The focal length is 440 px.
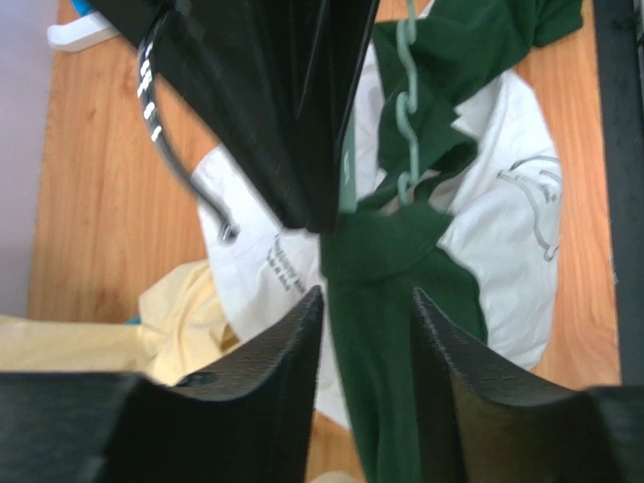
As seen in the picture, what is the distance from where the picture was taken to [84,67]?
0.651m

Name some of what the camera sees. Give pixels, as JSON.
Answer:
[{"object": "t-shirt", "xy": [383, 252]}, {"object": "wavy hanger", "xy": [404, 101]}]

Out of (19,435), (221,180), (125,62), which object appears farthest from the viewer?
(125,62)

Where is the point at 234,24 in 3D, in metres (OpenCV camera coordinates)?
(-0.018, -0.045, 0.094)

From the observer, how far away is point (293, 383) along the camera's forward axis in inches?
3.61

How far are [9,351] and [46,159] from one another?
0.361 m

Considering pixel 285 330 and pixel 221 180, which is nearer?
pixel 285 330

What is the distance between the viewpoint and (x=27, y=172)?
0.642m

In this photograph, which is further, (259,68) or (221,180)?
(221,180)

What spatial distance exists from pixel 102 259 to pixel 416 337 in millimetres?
548

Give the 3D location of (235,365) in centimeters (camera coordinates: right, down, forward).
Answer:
(-1.7, 2.4, 8.7)

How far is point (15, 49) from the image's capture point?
0.637m

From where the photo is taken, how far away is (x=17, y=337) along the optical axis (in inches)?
15.67

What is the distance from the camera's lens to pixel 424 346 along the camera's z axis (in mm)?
110

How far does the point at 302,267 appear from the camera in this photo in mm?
424

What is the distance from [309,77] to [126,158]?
53.8 cm

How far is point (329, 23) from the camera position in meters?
0.120

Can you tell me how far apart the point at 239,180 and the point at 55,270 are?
31.4cm
